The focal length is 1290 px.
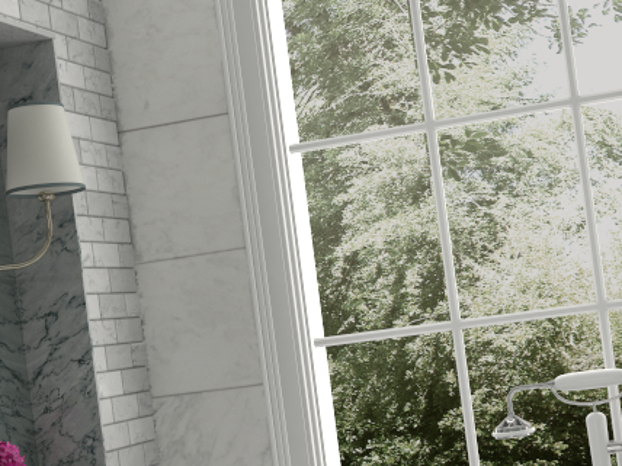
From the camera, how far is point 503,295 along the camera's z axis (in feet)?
27.5

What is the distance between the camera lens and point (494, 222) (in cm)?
841

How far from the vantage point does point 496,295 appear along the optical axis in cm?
839

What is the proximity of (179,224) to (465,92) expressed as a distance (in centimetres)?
524

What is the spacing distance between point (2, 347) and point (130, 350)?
0.34 metres

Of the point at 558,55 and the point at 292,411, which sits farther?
the point at 558,55

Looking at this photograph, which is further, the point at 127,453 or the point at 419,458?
the point at 419,458

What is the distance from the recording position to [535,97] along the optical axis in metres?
8.34

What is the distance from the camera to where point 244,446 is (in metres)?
3.46

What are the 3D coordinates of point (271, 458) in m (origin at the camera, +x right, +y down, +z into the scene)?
(-0.10, 0.60, 3.43)

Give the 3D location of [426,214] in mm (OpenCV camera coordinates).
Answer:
(771, -126, 8582)

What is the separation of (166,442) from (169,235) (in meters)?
0.56

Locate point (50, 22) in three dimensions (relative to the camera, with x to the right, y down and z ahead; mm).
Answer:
(-649, -528, 3382)

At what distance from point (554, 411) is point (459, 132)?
1.94 metres

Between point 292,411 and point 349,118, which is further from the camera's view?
point 349,118

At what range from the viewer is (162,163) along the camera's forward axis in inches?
140

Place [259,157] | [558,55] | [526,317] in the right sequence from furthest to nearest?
[558,55]
[259,157]
[526,317]

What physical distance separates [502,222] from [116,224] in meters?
5.18

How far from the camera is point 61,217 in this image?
3349mm

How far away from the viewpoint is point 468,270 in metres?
8.46

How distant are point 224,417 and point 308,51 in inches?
225

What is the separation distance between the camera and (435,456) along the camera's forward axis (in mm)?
8511

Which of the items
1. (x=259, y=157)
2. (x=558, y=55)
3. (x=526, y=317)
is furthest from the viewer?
(x=558, y=55)
